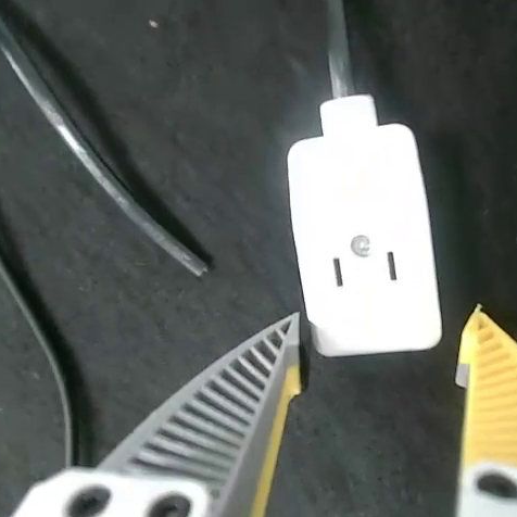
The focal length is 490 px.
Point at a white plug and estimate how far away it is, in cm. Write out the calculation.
Pixel: (360, 213)
Opposite edges: (343, 98), (379, 352)
Apparent size = √((379 - 343)² + (352 - 98)²) = 257 px
Real size ≈ 5.6 cm
Depth = focal length × real size / apparent size = 490 × 5.6 / 257 = 10.7 cm
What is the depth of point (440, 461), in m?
0.136
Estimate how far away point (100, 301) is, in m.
0.152
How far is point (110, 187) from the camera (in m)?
0.143
